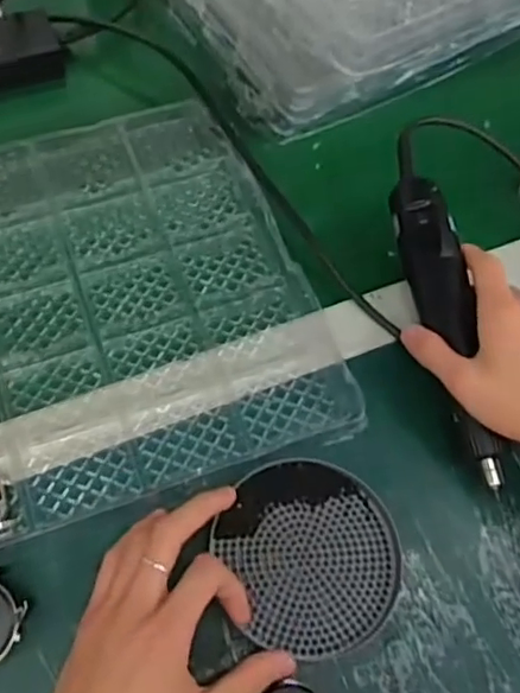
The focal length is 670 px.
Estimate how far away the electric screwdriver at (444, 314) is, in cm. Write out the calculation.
Edge pixels: (399, 180), (501, 487)
Real size parallel to the image plane ~ 21.9 cm
Apparent size = sqrt((501 - 399)**2 + (487 - 180)**2) = 324 px
Depth = focal length * real size / apparent size = 670 * 21.9 / 324 = 45.3 cm
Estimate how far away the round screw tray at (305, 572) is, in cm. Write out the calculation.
Edge pixels: (301, 457), (301, 660)
Real size parallel to the image plane ~ 12.4 cm
Apparent size = 660 - 457 = 203 px
Depth = focal length * real size / apparent size = 670 * 12.4 / 203 = 40.9 cm
